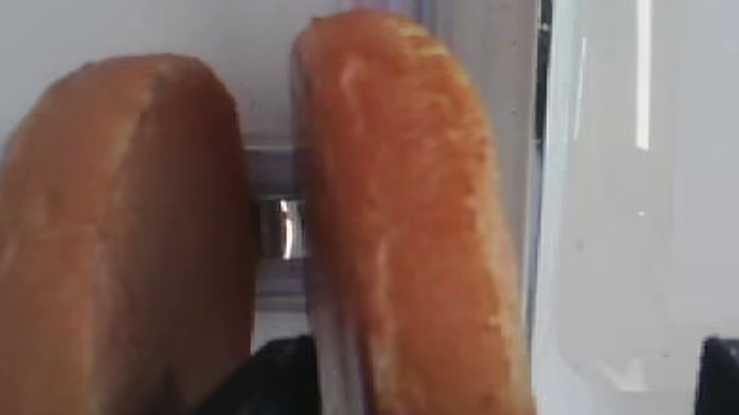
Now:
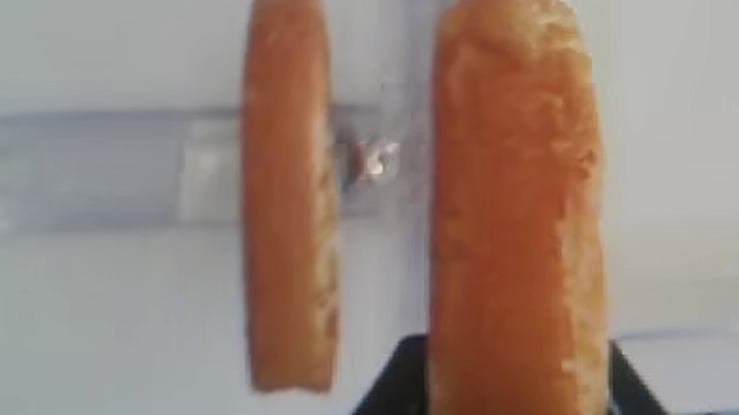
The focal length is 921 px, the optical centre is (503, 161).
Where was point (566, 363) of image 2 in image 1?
moved
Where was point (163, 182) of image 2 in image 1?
hidden
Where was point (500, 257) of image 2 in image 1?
moved
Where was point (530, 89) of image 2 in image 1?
moved
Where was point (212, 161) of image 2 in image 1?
hidden
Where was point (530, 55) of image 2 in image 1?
moved
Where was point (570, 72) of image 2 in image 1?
moved
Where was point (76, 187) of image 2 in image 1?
out of view
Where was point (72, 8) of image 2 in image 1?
out of view
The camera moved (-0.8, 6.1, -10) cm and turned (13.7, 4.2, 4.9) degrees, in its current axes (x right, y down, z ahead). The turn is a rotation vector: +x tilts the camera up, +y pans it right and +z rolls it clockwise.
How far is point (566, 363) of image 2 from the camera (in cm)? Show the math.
In image 1: it moved, so can't triangulate
Depth by eye ≈ 8.5 cm
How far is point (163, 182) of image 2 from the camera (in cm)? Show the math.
In image 1: hidden, so can't triangulate
Depth by eye ≈ 26.8 cm
